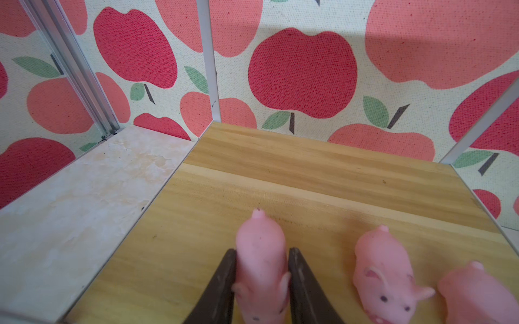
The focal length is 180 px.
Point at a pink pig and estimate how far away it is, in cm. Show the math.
Pixel: (260, 246)
Endpoints: (236, 265), (287, 269)
Span in the image = √((287 − 236)² + (269 − 265)²) = 51 px
Real span ≈ 2.3 cm
Distance = focal length × real span ÷ span in the image = 180 × 2.3 ÷ 51 = 8.1 cm
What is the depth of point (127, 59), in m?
0.393
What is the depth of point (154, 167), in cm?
40.4
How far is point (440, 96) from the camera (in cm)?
28.3
